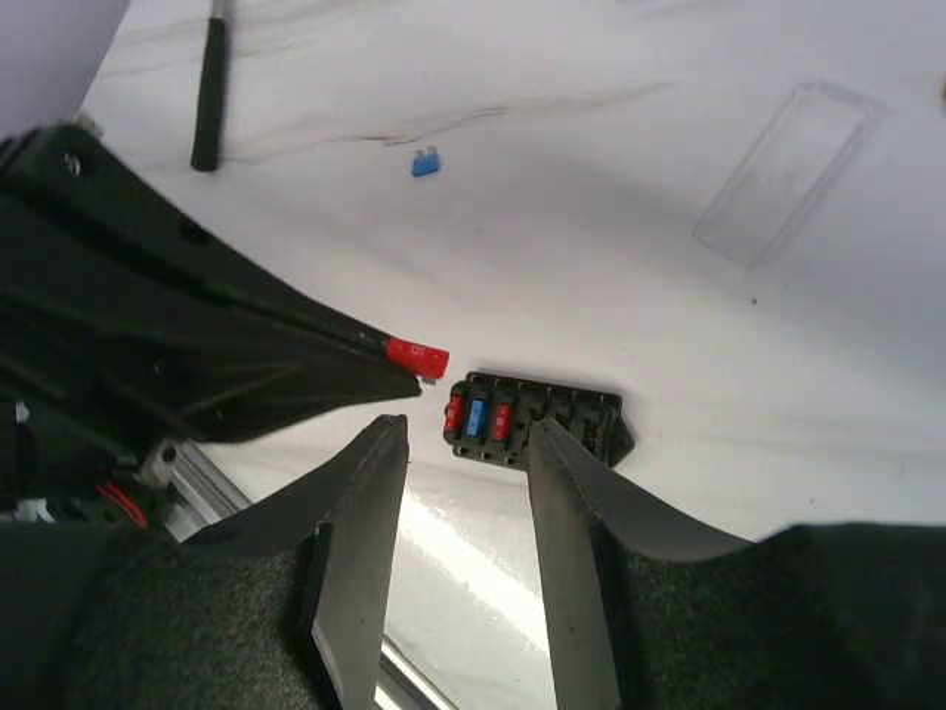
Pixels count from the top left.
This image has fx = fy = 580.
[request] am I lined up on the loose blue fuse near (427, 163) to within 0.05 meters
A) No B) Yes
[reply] A) No
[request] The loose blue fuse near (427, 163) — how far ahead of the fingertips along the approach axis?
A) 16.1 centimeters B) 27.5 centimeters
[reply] B) 27.5 centimeters
